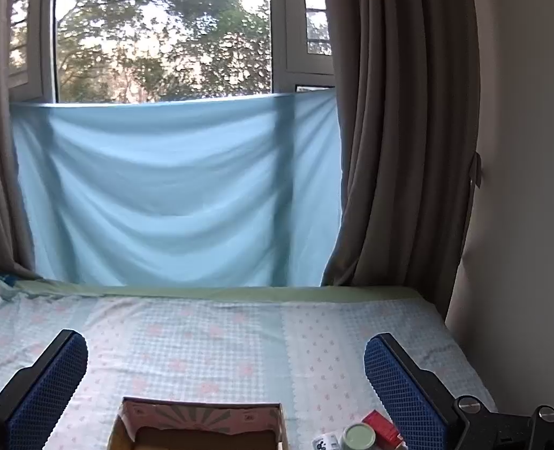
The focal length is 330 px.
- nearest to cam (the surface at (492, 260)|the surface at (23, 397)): The surface at (23, 397).
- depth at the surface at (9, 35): 766 millimeters.
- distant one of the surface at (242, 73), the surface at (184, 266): The surface at (184, 266).
